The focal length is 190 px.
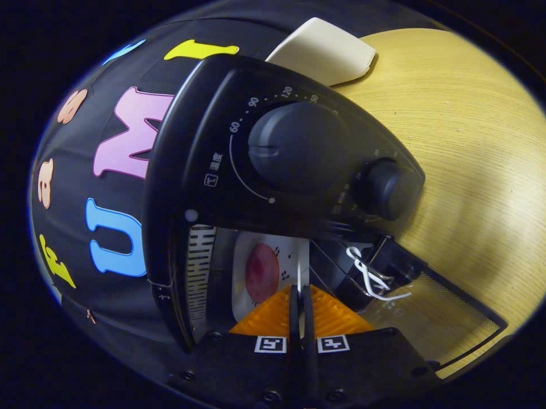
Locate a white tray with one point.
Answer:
(241, 295)

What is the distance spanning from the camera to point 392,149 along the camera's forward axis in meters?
0.09

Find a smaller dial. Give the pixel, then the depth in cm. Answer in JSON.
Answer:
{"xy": [389, 190], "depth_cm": 7.7}

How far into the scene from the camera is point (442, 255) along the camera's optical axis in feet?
0.33

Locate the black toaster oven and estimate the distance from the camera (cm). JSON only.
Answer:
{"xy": [207, 142], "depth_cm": 5.9}

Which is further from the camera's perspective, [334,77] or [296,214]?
[334,77]

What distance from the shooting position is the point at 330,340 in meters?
0.06

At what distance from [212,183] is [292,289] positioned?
0.366ft

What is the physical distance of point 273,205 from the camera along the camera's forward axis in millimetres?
77

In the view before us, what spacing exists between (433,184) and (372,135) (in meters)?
0.11

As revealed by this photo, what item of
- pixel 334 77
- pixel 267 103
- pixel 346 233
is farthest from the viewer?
pixel 334 77

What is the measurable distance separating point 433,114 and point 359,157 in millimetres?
160

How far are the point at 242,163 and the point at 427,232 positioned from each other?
16.3 centimetres

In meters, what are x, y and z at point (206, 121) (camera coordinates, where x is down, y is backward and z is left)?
(-0.032, -0.056, 0.024)

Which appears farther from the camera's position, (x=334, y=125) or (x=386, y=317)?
(x=386, y=317)

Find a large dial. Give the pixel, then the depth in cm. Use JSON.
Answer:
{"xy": [295, 145], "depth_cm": 5.9}

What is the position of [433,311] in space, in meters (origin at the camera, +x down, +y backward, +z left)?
(0.106, -0.086, -0.132)

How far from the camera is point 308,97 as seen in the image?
6.3cm

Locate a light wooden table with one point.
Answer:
(474,159)

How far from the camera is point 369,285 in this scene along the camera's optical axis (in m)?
0.10

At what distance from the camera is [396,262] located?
110 millimetres

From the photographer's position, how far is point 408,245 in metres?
0.14
